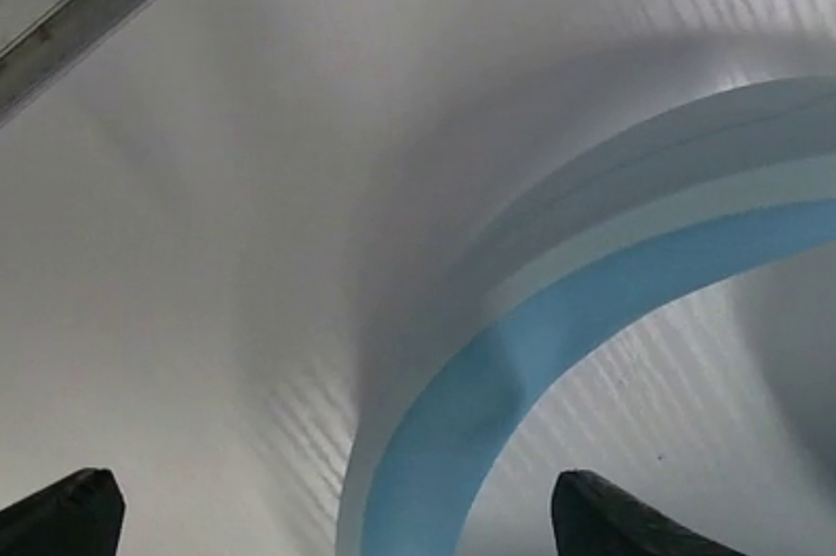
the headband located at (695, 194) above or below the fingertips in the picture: above
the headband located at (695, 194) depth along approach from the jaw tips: 1.9 centimetres
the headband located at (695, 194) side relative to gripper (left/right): right
